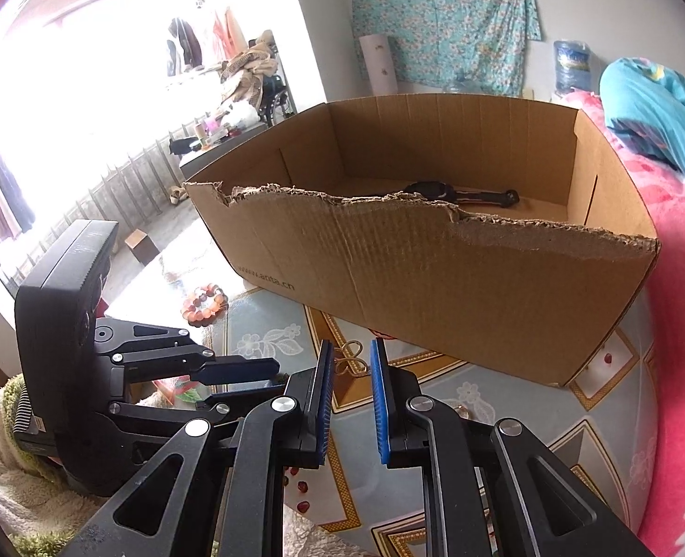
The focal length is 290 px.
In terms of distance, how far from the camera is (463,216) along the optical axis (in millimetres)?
93

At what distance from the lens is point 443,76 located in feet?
5.20

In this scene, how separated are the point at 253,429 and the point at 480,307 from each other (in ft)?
0.35

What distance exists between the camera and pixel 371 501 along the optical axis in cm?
11.7

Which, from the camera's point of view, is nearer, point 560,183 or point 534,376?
point 534,376

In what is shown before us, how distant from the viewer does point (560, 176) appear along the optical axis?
21.6cm

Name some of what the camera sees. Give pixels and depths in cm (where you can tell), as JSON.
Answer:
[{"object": "pink bead bracelet", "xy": [203, 302]}, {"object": "torn cardboard box", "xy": [442, 277], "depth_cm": 12.0}, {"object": "black watch", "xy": [442, 191], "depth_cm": 27.3}]

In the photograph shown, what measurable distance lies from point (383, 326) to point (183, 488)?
0.15m

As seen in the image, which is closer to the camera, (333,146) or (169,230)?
(333,146)

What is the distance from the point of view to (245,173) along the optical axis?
9.93 inches

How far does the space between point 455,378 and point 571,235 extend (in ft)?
0.37

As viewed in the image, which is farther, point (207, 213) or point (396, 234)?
point (207, 213)

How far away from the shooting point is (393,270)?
5.36 inches

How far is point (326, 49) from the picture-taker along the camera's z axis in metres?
1.45

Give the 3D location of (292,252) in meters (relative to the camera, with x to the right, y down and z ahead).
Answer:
(-0.031, -0.016, 0.177)

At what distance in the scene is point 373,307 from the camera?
172mm

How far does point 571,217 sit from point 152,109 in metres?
2.78

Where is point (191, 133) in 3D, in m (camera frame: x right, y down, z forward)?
(-1.400, -1.319, 2.112)
